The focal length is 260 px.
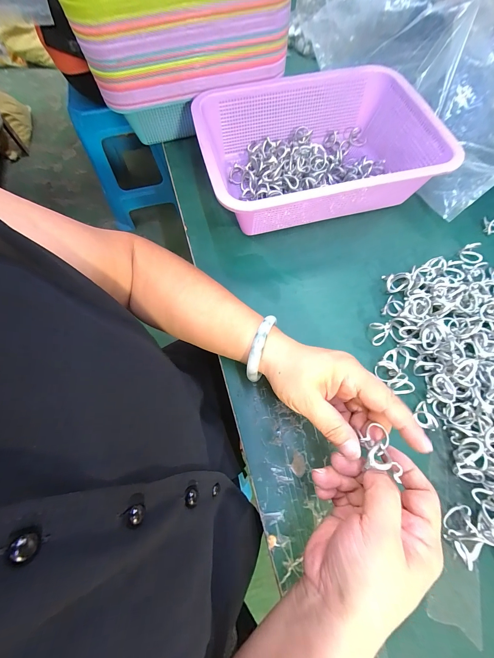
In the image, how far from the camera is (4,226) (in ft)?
0.491

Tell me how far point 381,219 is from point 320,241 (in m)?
0.101

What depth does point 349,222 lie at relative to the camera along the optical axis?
37.5cm

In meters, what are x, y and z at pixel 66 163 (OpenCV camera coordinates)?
(-1.004, -0.922, 1.439)

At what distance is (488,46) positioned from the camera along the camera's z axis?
0.359 metres

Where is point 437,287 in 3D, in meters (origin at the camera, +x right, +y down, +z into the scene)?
(0.226, -0.049, 0.307)

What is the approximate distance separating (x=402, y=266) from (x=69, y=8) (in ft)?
1.528

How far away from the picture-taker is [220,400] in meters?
0.387

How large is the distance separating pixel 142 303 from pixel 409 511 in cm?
28.9

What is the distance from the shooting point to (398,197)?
36.5 cm

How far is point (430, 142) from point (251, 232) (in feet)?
0.858

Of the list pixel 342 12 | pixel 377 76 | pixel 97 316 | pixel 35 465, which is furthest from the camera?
pixel 342 12

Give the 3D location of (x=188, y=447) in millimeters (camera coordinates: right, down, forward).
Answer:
(-44, 89, 193)

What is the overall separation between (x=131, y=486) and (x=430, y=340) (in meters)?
0.314

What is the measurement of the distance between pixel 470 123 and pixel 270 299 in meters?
0.355

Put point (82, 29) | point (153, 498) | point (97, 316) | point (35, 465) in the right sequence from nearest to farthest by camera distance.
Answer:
point (35, 465) → point (153, 498) → point (97, 316) → point (82, 29)

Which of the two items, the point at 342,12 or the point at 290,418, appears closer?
the point at 290,418

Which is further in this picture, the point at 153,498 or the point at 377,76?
the point at 377,76

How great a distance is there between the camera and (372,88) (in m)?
0.383

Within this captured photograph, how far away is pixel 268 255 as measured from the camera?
1.174 ft

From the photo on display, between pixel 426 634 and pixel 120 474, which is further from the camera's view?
pixel 426 634

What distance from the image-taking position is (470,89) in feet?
1.132

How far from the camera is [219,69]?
0.345 m
